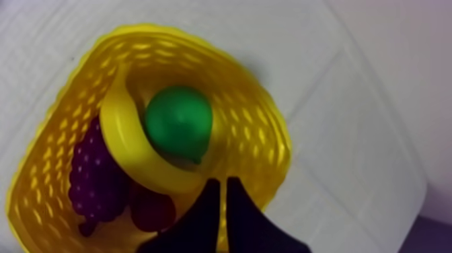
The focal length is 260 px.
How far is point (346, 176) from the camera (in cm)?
36.5
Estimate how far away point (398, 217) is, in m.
0.44
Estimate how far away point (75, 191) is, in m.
0.18
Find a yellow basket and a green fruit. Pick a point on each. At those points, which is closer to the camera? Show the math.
Yellow basket: pixel (171, 57), depth ≈ 18.5 cm
Green fruit: pixel (177, 117), depth ≈ 21.2 cm
Depths: 18.5 < 21.2
Closer to the camera: yellow basket
